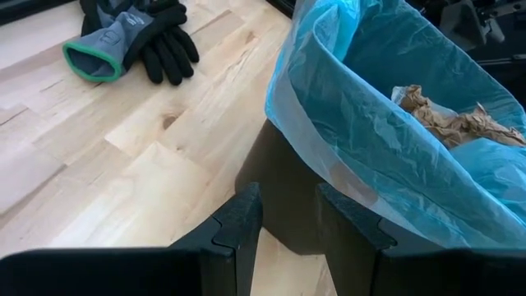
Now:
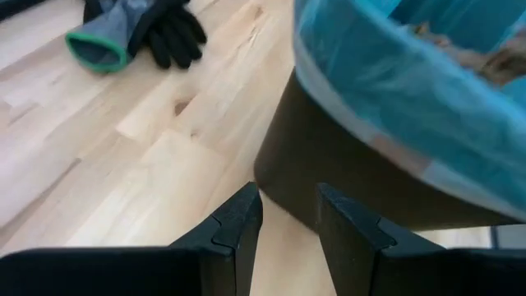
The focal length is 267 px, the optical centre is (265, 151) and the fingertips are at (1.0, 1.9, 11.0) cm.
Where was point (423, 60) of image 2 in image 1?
[380, 104]
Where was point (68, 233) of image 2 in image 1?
[49, 236]
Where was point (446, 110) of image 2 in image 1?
[396, 152]
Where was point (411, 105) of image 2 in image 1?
[365, 143]
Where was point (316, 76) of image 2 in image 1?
[288, 110]
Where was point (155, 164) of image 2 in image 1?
[140, 174]
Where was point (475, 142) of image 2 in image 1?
[415, 182]
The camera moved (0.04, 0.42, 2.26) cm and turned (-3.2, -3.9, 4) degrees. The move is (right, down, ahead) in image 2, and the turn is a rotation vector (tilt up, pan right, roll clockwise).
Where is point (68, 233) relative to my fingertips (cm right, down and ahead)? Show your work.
In image 1: (49, 236)
Lens distortion: small
With the camera's turn undone = (49, 236) rotated by (3.2, 3.9, -4) degrees = (86, 229)
Disparity in x = 86 − 68 = 18 px
Pixels from centre = 86 − 265 = -179 px
Depth = (focal length × move right − pixels from centre × move ahead) ÷ disparity = (267 × 0.04 − (-179) × 2.26) ÷ 18 = (10.68 − (-404.54)) ÷ 18 = 415.22 ÷ 18 = 23.1 cm
Right of the camera ≈ -17.2 cm
Down from the camera ≈ 7.2 cm
From the fingertips = (right, down, depth) − fingertips = (-17.2, 7.2, 23.1) − (1.0, 1.9, 11.0) = (-18.2, 5.3, 12.1) cm
If I closed now, would that point be between the fingertips? no
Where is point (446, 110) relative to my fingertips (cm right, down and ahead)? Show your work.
In image 1: (396, 152)
Lens distortion: small
With the camera's turn undone = (396, 152) rotated by (3.2, 3.9, -4) degrees = (419, 127)
Disparity in x = 419 − 446 = -27 px
Pixels from centre = 419 − 265 = 154 px
Depth = (focal length × move right − pixels from centre × move ahead) ÷ disparity = (267 × 0.04 − 154 × 2.26) ÷ (-27) = (10.68 − 348.04) ÷ (-27) = -337.36 ÷ (-27) = 12.5 cm
Right of the camera = (x − centre x) × depth ÷ focal length = (446 − 265) × 12.5 ÷ 267 = 8.5 cm
Down from the camera = (y − centre y) × depth ÷ focal length = (110 − 151) × 12.5 ÷ 267 = -1.9 cm
From the fingertips = (right, down, depth) − fingertips = (8.5, -1.9, 12.5) − (1.0, 1.9, 11.0) = (7.5, -3.8, 1.5) cm
If I closed now, would that point be between the fingertips? no
